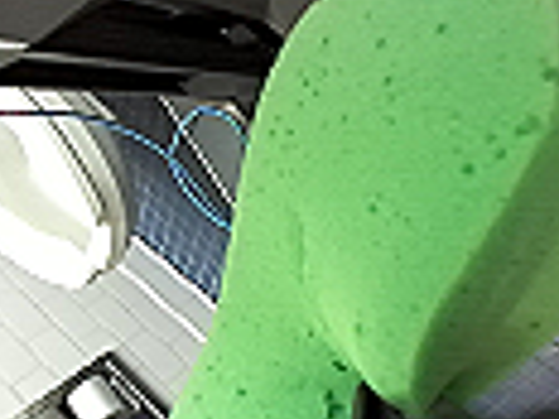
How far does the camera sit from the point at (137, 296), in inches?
Depth: 50.8 inches.
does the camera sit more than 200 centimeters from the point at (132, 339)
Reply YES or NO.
NO
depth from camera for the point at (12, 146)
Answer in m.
It's about 0.925 meters away.
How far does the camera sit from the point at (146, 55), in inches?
I'd say 10.5 inches.
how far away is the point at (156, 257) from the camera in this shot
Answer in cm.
Looks like 139.6 centimeters.
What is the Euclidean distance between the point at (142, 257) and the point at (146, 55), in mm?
Estimated: 1200 millimeters.
